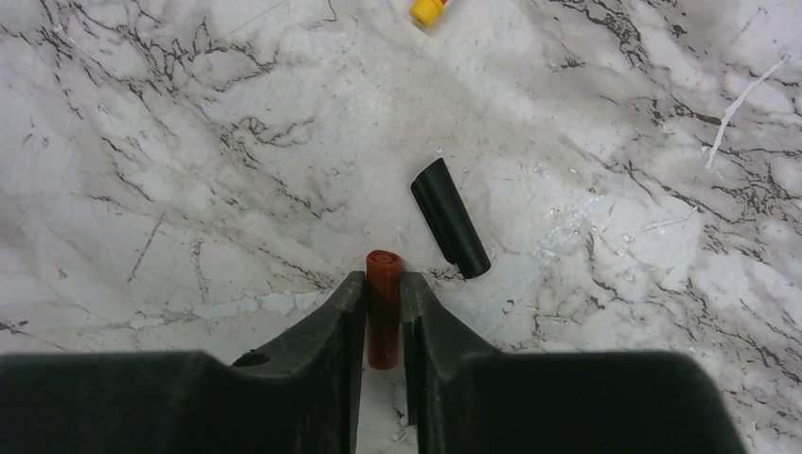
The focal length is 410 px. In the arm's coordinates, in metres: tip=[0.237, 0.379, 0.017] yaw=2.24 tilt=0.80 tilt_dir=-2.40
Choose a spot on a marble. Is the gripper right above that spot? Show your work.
Marble: pixel (224, 128)
Spot straight below the gripper: (385, 280)
Gap right in the image ≈ -0.059 m
Gap up in the image ≈ 0.056 m
Image right, in the arm's axes = (cos(yaw), sin(yaw)) = (cos(2.24), sin(2.24)) = (-0.620, 0.784)
Image up, in the arm's axes = (-sin(yaw), cos(yaw)) = (-0.784, -0.620)
Move = gap right * image right + gap up * image up = -0.059 * (-0.620, 0.784) + 0.056 * (-0.784, -0.620) = (-0.007, -0.081) m
Target = tip + move = (0.237, 0.379) + (-0.007, -0.081) = (0.230, 0.298) m
Length of the move = sqrt((-0.007)^2 + (-0.081)^2) = 0.081 m
Lined up (within 0.02 m)? 0.081 >= 0.02, so no
